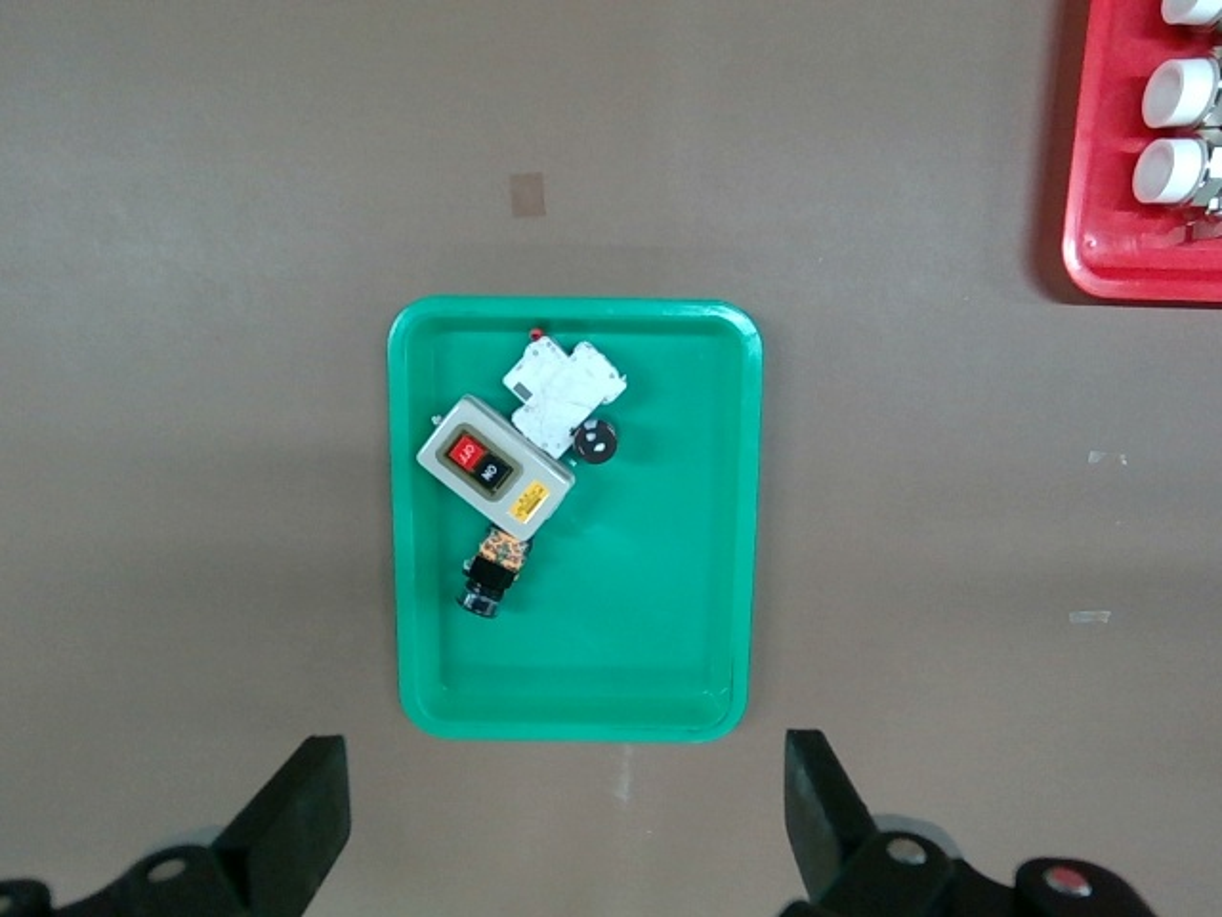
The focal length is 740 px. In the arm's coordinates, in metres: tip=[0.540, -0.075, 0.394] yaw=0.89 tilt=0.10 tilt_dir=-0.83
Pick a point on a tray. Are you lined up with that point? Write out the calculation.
Tray: pixel (617, 640)
Going straight down, the gripper lands at: (609, 464)
Gap right in the picture ≈ 0.001 m
Gap up in the picture ≈ -0.149 m
Picture right, in the arm's axes = (cos(yaw), sin(yaw)) = (cos(0.89), sin(0.89)) = (0.629, 0.777)
Picture up, in the arm's axes = (-sin(yaw), cos(yaw)) = (-0.777, 0.629)
Move = gap right × picture right + gap up × picture up = 0.001 × (0.629, 0.777) + (-0.149) × (-0.777, 0.629) = (0.116, -0.093) m
New position = tip + move = (0.540, -0.075) + (0.116, -0.093) = (0.656, -0.168) m
Distance to move = √(0.116² + (-0.093)²) = 0.149 m
Lined up (within 0.02 m)? 0.149 ≥ 0.02, so no
